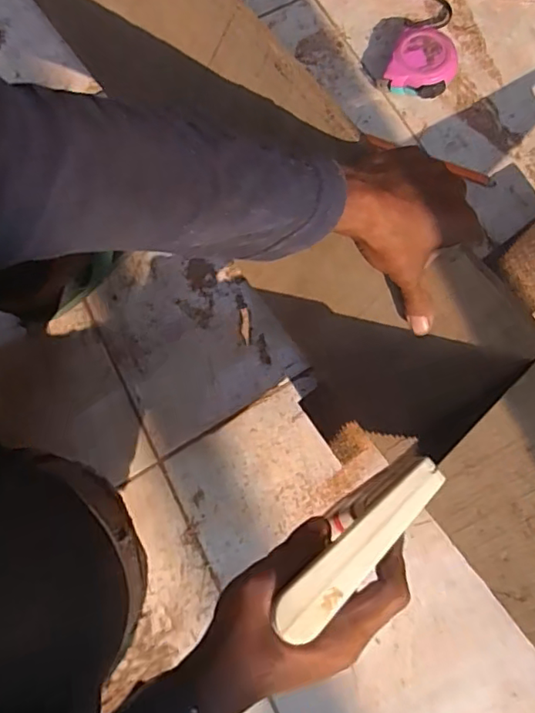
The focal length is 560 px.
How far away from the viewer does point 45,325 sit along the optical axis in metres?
0.598

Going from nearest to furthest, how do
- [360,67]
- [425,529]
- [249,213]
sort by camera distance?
[249,213] < [425,529] < [360,67]

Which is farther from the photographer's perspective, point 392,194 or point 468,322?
point 468,322

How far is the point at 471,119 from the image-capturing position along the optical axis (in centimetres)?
59.1

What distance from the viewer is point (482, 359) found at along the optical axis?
414 mm

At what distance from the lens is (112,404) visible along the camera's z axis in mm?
589

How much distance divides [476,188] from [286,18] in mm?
317

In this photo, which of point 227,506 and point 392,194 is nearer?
point 392,194

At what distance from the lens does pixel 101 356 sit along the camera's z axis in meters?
0.597

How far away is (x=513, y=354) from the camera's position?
0.393m

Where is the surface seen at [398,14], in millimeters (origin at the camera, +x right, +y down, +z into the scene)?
(163, -427, 617)

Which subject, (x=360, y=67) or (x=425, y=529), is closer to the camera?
(x=425, y=529)

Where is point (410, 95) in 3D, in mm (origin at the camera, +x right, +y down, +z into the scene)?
(167, -304, 597)

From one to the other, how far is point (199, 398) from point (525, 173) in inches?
16.90

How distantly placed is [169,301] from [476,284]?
0.324 m

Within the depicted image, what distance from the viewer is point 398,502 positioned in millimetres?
363

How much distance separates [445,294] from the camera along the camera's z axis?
0.406 metres

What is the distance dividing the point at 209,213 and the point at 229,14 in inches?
9.01

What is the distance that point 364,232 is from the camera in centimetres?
35.0

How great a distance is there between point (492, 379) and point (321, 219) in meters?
0.187

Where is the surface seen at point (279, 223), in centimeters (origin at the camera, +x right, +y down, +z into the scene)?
(0.7, -8.1, 32.9)

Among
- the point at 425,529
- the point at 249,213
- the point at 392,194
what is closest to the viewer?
the point at 249,213

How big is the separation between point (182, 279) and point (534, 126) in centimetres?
43.6
